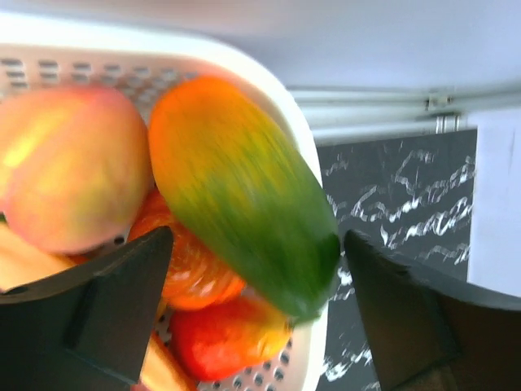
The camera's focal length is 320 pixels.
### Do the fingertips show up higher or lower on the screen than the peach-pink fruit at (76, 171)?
Lower.

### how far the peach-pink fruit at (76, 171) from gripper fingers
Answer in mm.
82 millimeters.

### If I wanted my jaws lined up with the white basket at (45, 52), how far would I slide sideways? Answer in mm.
Left by 74 millimeters.

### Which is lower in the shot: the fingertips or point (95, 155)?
The fingertips.

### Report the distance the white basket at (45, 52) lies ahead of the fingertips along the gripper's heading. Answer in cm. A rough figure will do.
3 centimeters.

